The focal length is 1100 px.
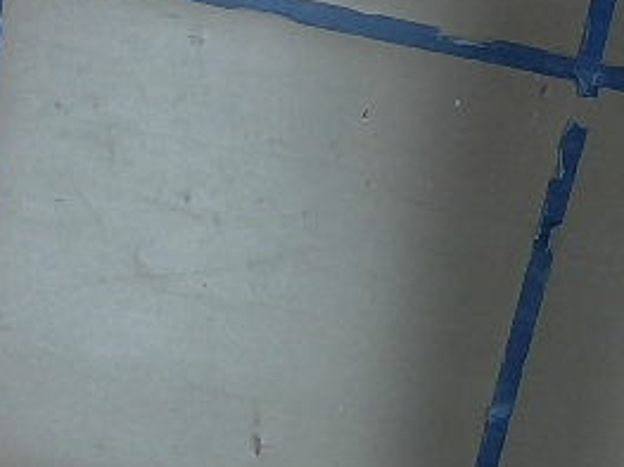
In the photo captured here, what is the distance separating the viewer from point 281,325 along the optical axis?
47.6cm

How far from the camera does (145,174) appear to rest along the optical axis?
459 mm

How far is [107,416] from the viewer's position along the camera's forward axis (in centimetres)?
49.5

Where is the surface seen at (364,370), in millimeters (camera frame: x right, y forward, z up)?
(23, 481, -60)

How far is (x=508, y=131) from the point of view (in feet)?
1.454

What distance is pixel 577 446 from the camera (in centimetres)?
48.6

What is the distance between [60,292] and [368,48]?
167 millimetres

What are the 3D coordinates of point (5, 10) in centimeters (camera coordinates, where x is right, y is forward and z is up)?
(-12.0, 44.2, 8.8)

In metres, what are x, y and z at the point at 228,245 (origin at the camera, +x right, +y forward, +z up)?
(-0.034, 0.466, -0.005)

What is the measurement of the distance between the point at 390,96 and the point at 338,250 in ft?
0.228

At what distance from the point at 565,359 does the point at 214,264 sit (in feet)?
0.513

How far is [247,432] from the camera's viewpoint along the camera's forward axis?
493mm

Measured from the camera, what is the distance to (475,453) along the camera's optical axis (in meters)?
0.490

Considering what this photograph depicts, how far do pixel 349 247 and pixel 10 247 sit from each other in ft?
0.465

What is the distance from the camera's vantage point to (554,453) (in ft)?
1.602

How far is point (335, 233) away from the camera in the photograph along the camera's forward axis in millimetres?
462

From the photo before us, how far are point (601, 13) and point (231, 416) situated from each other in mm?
234

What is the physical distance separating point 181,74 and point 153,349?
12.1 centimetres
